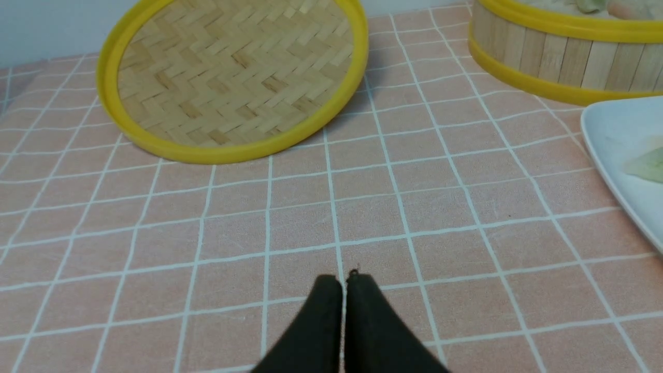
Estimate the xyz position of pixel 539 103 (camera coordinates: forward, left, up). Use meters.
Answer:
(0.411, -0.181, 0.078)

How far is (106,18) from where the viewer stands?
0.56m

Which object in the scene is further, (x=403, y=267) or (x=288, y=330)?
(x=403, y=267)

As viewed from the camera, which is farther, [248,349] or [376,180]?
[376,180]

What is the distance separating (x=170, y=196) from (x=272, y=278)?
0.12 metres

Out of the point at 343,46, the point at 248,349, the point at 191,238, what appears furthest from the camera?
the point at 343,46

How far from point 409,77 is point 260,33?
0.15 metres

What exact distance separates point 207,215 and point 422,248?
0.15 meters

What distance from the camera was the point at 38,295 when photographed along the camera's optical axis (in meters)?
0.29

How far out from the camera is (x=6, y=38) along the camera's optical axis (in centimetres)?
55.3

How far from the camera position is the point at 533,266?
0.924ft

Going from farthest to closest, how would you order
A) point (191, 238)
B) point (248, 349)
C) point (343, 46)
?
point (343, 46) > point (191, 238) > point (248, 349)

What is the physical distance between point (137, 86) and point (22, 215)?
0.14 metres

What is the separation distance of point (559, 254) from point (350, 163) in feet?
0.53

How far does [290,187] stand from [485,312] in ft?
0.54

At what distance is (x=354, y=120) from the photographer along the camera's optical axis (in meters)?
0.41

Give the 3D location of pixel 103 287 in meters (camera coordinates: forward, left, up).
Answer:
(0.297, 0.145, -0.060)

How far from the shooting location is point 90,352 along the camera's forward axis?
26.2cm

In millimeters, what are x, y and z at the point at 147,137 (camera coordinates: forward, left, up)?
(386, 153, 46)

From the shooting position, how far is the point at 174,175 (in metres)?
0.38

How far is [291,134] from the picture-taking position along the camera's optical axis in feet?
1.26

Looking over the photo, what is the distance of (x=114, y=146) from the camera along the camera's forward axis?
0.42 m

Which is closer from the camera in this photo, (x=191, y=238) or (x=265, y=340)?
(x=265, y=340)
